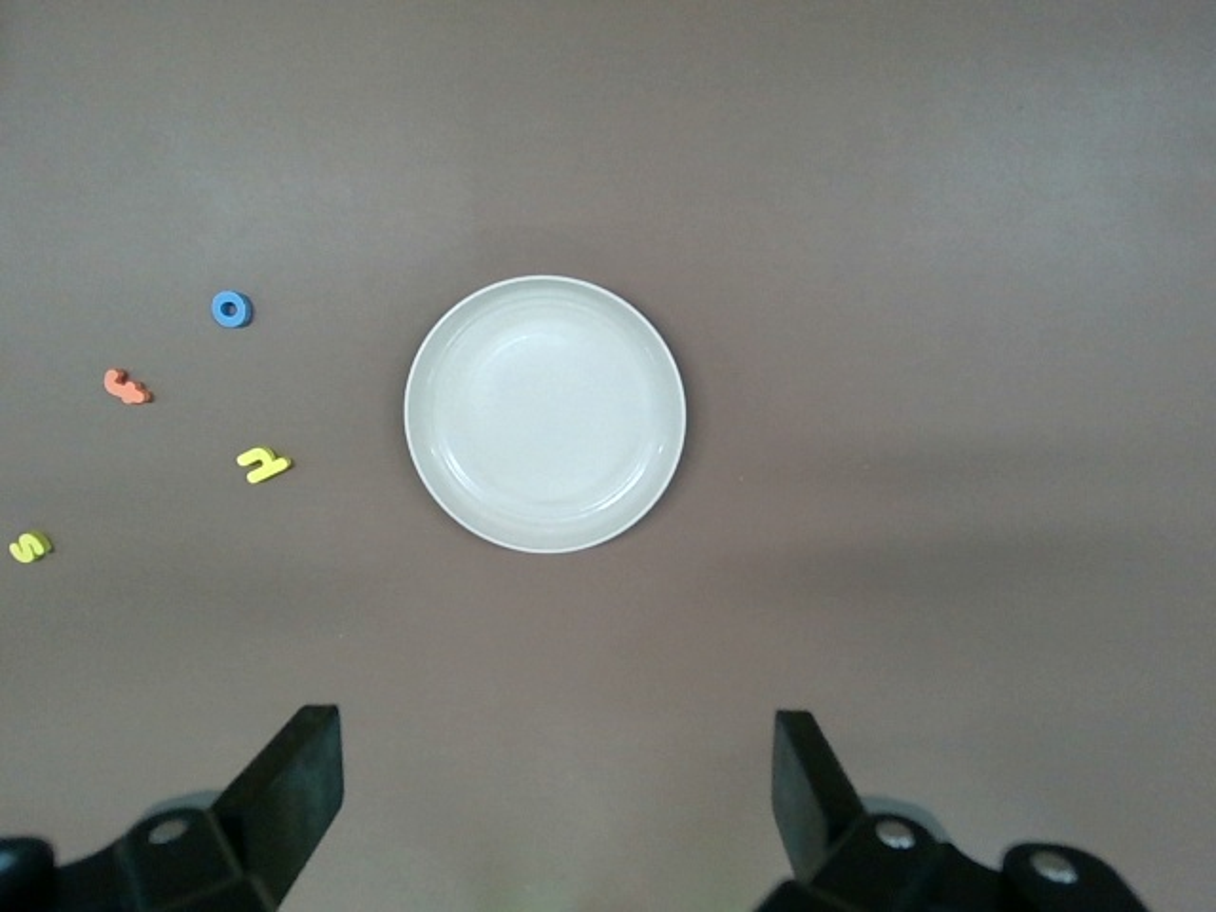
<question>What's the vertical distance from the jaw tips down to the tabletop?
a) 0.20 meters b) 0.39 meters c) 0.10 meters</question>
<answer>b) 0.39 meters</answer>
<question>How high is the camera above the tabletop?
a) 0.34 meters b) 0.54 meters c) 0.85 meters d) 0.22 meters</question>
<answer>b) 0.54 meters</answer>
